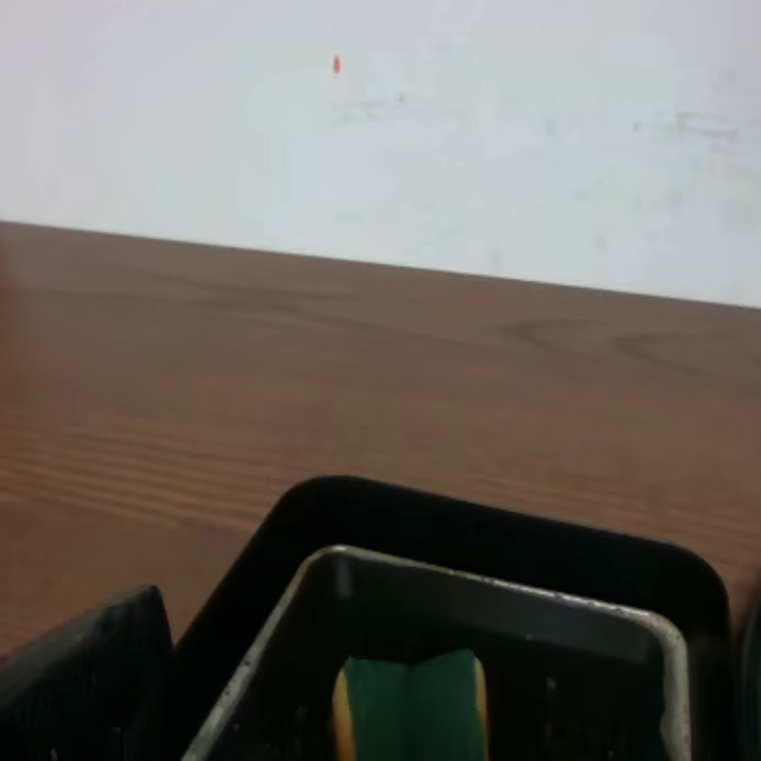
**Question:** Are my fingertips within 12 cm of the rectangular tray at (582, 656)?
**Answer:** No

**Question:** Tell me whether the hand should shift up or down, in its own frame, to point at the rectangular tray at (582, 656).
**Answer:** Down

